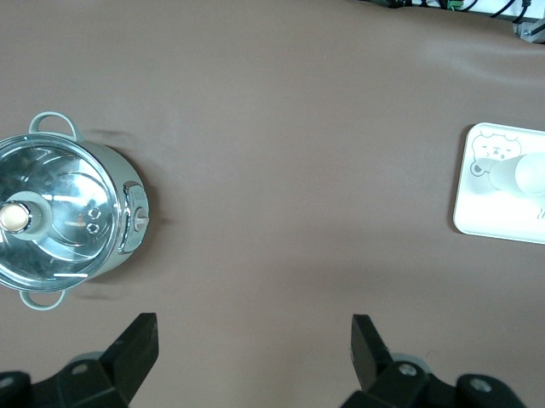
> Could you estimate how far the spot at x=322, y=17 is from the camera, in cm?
62.4 centimetres
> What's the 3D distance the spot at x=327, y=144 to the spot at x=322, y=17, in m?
0.240 metres
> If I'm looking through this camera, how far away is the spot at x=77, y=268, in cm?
53.5 centimetres
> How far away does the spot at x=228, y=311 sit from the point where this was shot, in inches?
25.6 inches
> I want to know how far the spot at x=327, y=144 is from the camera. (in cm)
63.9 centimetres
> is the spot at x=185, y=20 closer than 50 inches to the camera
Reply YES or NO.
YES
